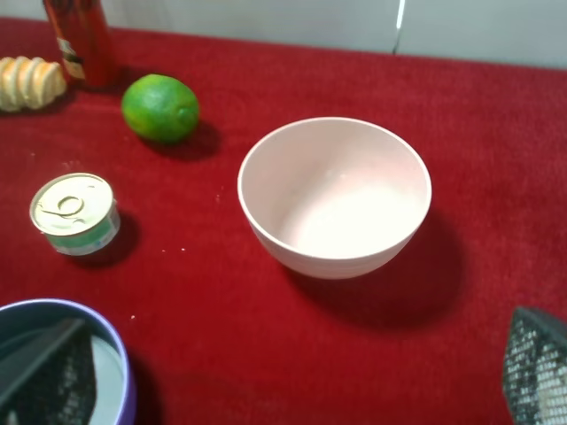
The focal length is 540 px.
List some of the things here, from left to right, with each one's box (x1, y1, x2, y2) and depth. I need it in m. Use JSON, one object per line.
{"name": "spiral bread roll", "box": [0, 57, 66, 112], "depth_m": 0.566}
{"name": "small tin can", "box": [30, 173, 120, 256], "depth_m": 0.446}
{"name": "red can", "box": [43, 0, 120, 88], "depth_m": 0.549}
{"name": "green lime", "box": [121, 74, 199, 143], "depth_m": 0.502}
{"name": "white bowl", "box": [237, 117, 431, 279], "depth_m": 0.485}

